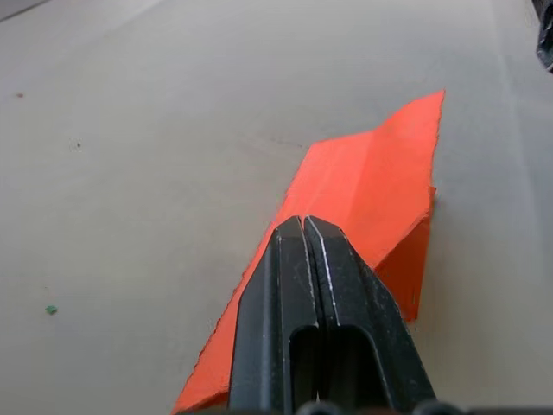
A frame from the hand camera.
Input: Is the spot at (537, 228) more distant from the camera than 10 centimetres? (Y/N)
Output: Y
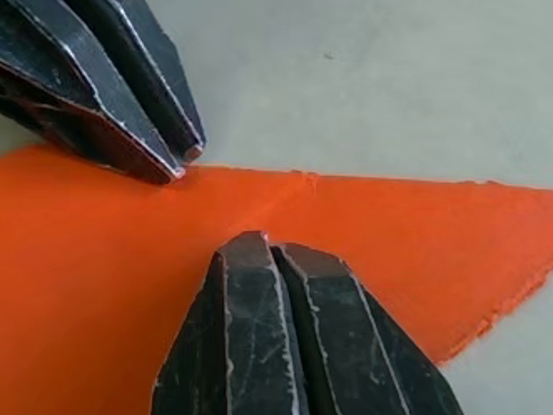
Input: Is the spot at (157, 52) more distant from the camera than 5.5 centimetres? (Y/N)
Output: Y
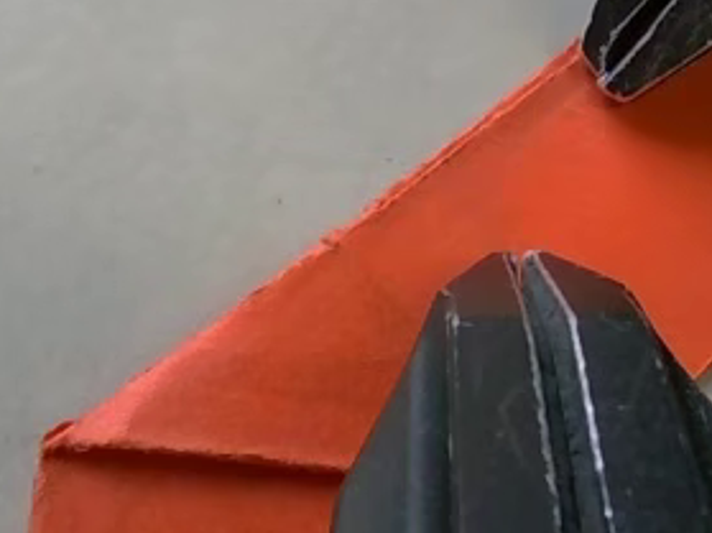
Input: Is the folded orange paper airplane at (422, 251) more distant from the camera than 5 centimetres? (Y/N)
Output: Y
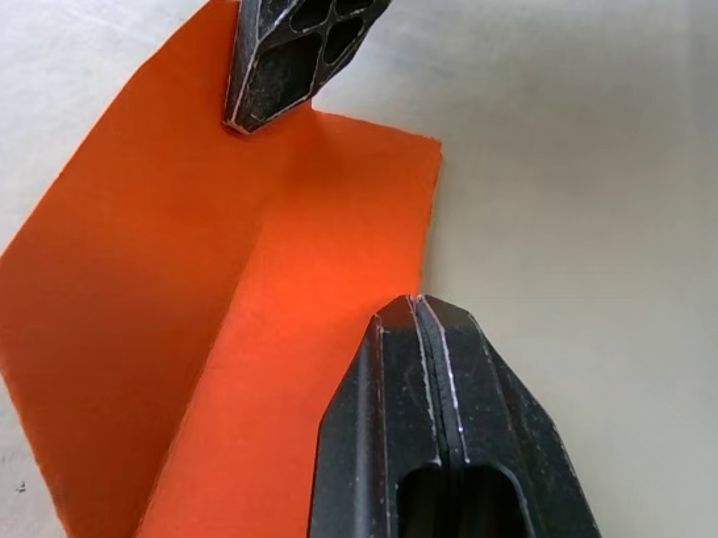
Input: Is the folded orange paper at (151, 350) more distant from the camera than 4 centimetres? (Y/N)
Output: Y
